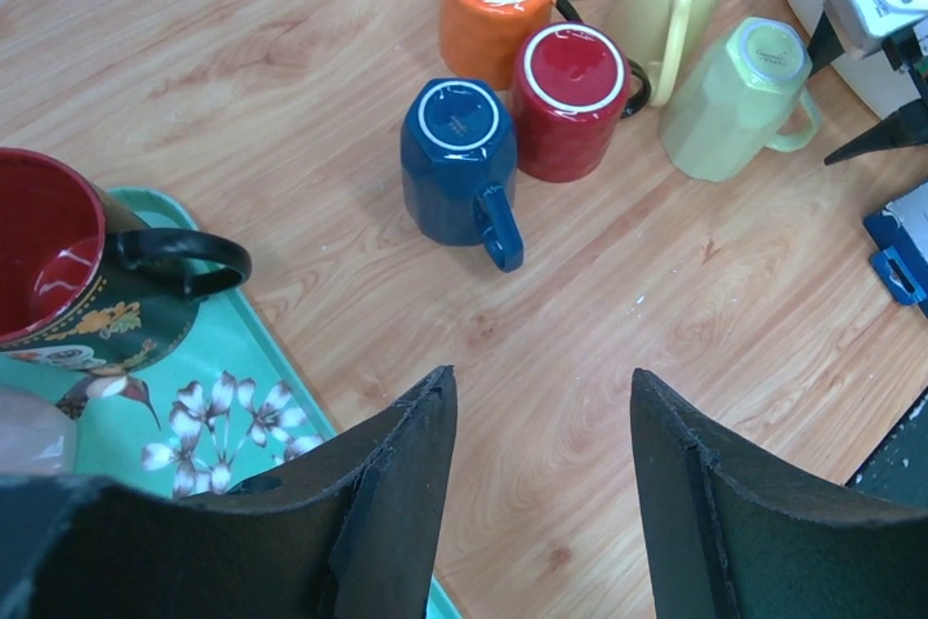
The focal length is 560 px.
<question>How far to the side of the end effector does the handle at (502, 237) lie? Tell me briefly.</question>
<answer>It's 3.0 centimetres to the left.</answer>
<question>right of the claw: the tray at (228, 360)?</question>
<answer>No</answer>
<question>How far should the hand move laterally to line up with the red-lined mug at (572, 99)? Tell me briefly.</question>
<answer>Maybe 1.7 centimetres to the right.</answer>
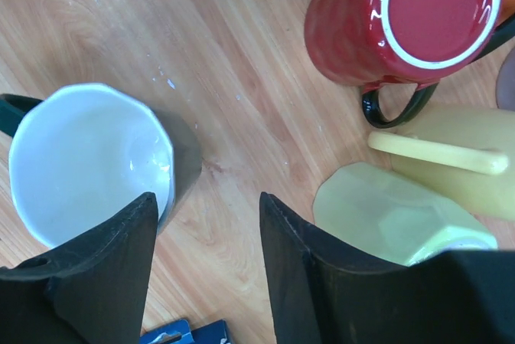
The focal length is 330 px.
<question>How far to the side of the end effector does the red-lined mug lie? Tell me briefly.</question>
<answer>It's 10.9 centimetres to the right.</answer>
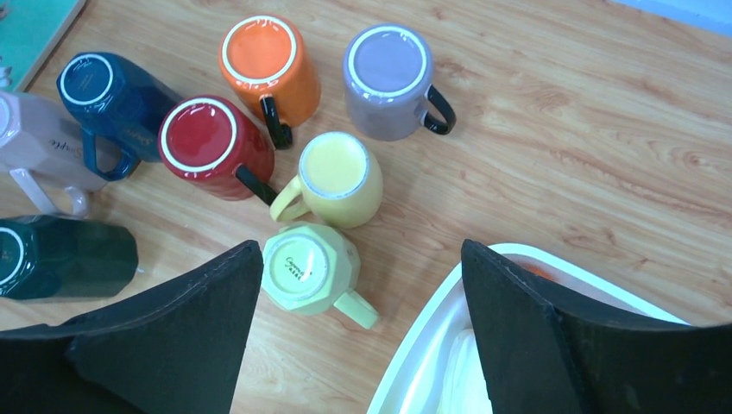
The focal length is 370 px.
<question>How far to the side of the end effector does the green mug at (67, 256) lie? Tell me briefly.</question>
<answer>It's 25.0 centimetres to the left.</answer>
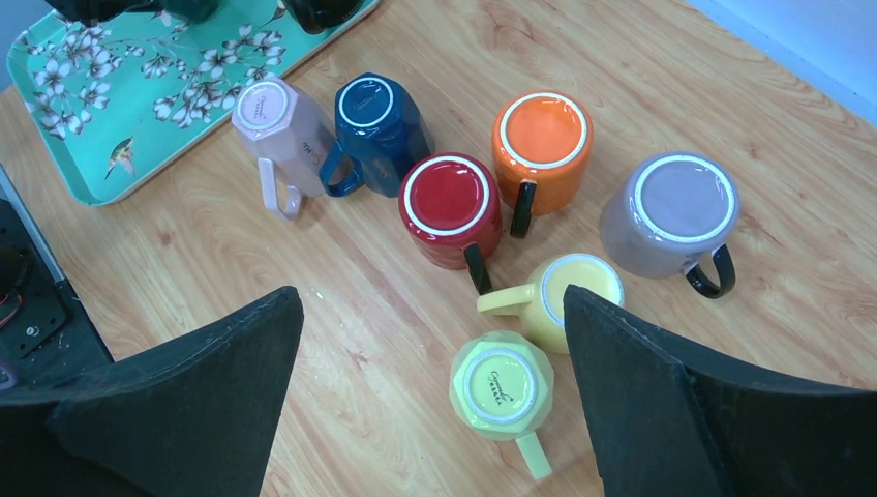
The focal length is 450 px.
<question>How far to the side of the end effector does the painted mug at (543, 126) lie? Tell me briefly.</question>
<answer>It's 9.5 centimetres to the right.</answer>
